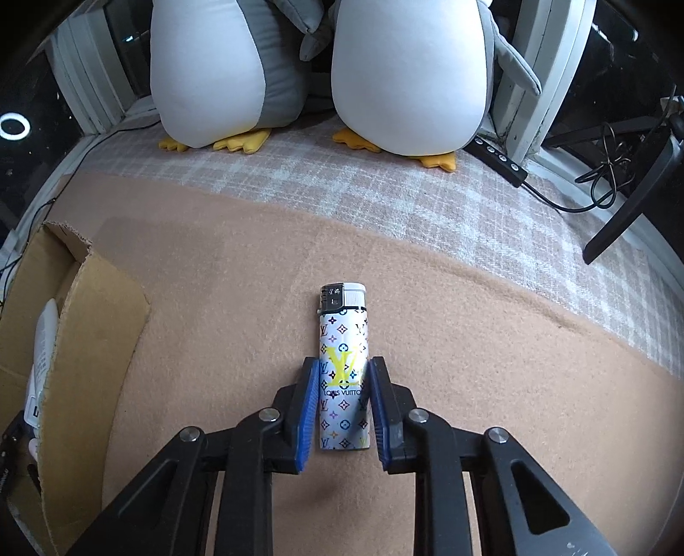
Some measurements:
the spot at (492, 425) camera range = 0.113 metres
far object the spot at (314, 312) vs the spot at (301, 222) = the spot at (301, 222)
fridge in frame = 0
